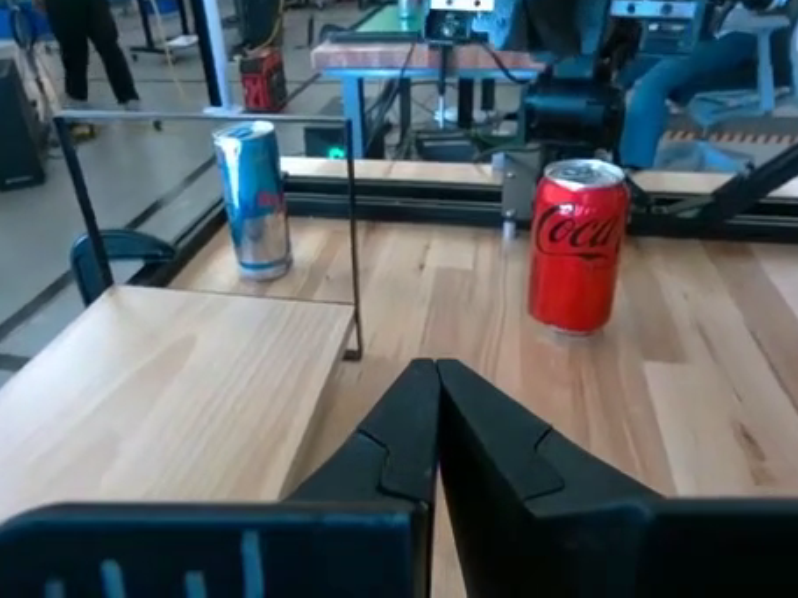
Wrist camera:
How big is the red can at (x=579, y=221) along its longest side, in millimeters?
128 mm
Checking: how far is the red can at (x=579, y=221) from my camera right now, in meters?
0.387 m
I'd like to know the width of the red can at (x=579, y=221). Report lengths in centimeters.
6.1 cm
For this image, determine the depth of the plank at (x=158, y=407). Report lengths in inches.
12.8 in
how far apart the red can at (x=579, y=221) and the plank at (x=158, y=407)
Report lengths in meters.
0.293 m
